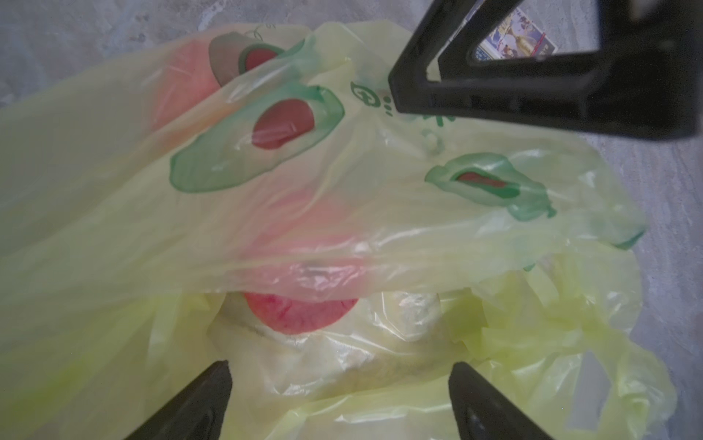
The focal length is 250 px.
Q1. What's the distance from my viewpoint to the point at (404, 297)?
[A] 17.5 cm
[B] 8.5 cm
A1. A

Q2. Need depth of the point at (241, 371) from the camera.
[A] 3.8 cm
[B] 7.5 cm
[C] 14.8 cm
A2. C

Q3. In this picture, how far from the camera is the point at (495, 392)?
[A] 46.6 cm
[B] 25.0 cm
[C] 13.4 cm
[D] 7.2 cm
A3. D

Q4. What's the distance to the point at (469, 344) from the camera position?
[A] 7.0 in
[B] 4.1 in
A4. A

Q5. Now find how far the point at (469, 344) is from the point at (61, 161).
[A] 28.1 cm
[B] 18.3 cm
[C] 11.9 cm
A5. A

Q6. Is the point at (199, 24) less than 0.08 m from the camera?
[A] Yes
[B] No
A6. B

